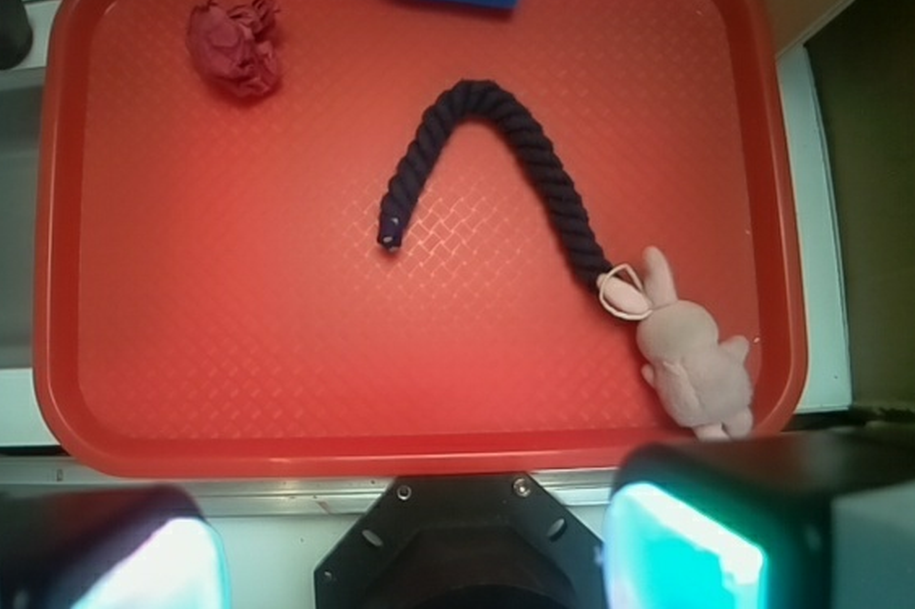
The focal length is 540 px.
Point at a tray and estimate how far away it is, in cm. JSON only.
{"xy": [229, 330], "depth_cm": 31.2}
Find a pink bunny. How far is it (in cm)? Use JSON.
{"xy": [696, 374], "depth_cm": 28.5}
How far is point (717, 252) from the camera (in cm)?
31.9
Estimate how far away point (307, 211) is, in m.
0.316
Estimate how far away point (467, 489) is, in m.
0.290
